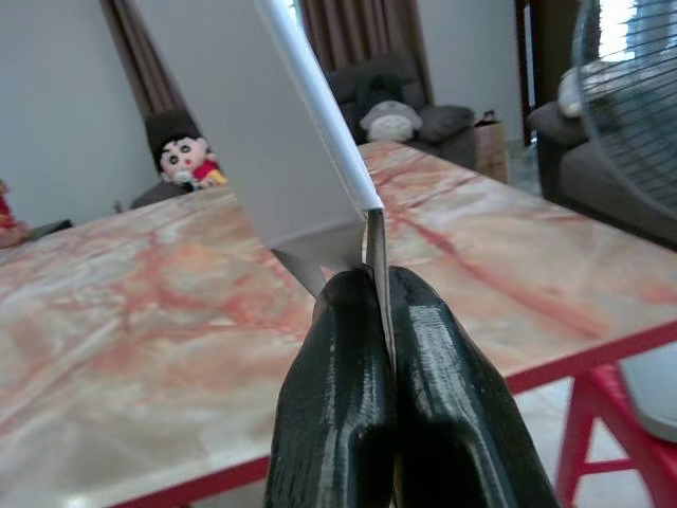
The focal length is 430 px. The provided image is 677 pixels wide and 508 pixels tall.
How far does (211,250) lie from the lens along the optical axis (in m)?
0.604

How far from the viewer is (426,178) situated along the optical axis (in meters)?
0.670

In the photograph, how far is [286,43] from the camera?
78mm

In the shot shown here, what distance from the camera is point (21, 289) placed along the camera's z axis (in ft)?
2.163

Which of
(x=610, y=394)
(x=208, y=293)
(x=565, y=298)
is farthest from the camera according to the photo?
(x=610, y=394)

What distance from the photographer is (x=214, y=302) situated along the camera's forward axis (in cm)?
44.9

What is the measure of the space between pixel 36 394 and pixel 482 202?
0.498 m

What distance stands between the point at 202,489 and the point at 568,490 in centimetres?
74.7

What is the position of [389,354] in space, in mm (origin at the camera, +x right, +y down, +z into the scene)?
(7, 16, 67)

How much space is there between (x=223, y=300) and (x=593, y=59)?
42.1cm

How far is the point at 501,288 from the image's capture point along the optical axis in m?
0.351

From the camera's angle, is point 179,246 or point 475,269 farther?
point 179,246

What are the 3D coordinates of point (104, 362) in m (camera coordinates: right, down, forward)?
(-0.217, 0.099, 0.390)

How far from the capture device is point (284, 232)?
0.098m

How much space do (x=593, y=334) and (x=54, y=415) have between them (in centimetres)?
39.9

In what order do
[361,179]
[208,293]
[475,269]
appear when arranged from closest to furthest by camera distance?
1. [361,179]
2. [475,269]
3. [208,293]

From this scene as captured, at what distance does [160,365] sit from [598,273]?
1.199ft

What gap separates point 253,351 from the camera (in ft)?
1.143

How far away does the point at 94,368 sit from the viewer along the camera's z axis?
38.4 centimetres

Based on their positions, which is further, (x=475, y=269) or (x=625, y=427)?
(x=625, y=427)

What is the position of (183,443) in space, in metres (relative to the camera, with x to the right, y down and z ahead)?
(-0.102, 0.122, 0.274)

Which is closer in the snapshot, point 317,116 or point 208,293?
point 317,116
